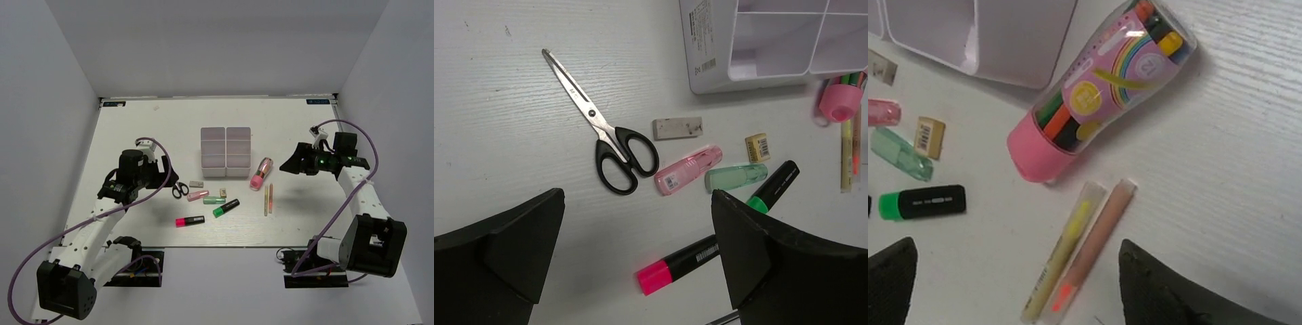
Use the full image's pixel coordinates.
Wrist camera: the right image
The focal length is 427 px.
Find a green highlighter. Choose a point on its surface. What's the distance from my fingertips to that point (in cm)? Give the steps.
Where the fingertips would meet: at (1017, 247), depth ≈ 14.9 cm
Green highlighter: at (920, 201), depth ≈ 37.4 cm
Forward = object depth - fingertip depth = 37.4 - 14.9 = 22.5 cm
Right of the fingertips ≈ -9.5 cm
Down from the fingertips ≈ -1.5 cm
Distance = √(forward² + right² + down²) = √(22.5² + (-9.5)² + (-1.5)²) = 24.5 cm
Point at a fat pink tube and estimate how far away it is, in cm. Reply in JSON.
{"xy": [1099, 86], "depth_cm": 23.1}
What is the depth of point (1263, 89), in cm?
22.0
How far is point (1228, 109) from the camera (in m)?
0.23
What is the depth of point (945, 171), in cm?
37.2
